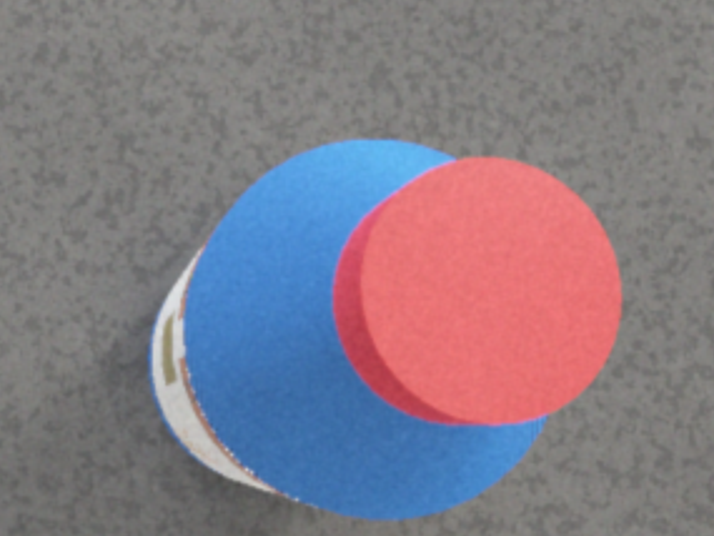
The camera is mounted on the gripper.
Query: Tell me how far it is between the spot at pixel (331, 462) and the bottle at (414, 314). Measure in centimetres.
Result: 3.7cm
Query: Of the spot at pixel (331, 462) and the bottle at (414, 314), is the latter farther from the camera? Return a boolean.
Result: false
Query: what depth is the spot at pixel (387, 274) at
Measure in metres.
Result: Close to 0.120m.
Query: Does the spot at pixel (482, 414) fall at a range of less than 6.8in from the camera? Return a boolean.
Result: true
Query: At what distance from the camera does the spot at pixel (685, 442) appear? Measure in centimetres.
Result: Roughly 28.4cm.
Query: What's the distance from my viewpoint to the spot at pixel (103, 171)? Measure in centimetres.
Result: It's roughly 25.6cm from the lens.
